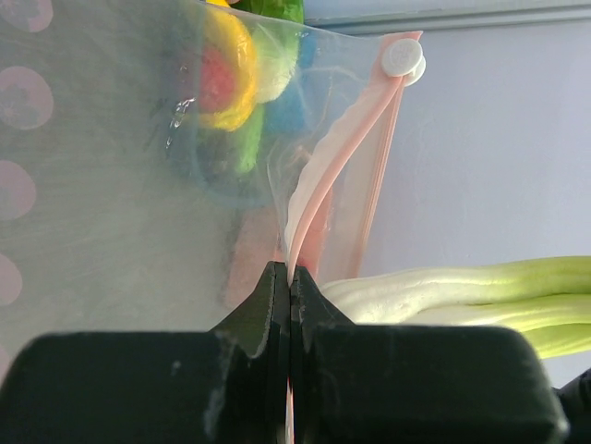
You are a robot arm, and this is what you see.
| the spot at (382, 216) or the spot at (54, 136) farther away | the spot at (382, 216) |
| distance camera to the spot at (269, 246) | 592 millimeters |
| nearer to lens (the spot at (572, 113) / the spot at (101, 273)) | the spot at (101, 273) |
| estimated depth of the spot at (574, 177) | 630 millimeters |
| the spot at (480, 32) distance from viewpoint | 659 millimeters |
